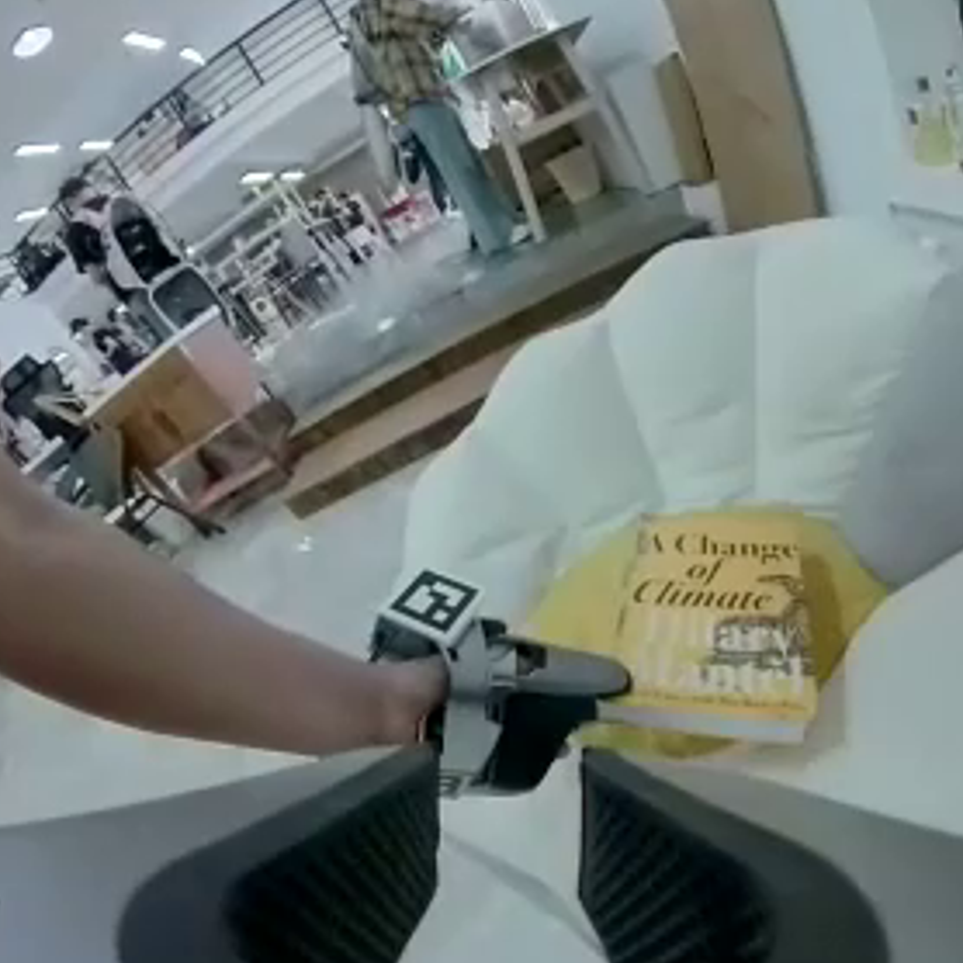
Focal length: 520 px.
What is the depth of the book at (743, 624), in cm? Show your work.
True size ≈ 17.7 cm
Edge pixels: (625, 608), (807, 634)
Size in the image = √((807 − 625)² + (634 − 608)²) = 184 px
Distance from the camera = focal length × true size / size in the image = 520 × 17.7 / 184 = 50.0 cm
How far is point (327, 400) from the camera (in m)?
2.05
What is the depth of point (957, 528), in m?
0.40
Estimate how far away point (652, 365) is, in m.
0.69
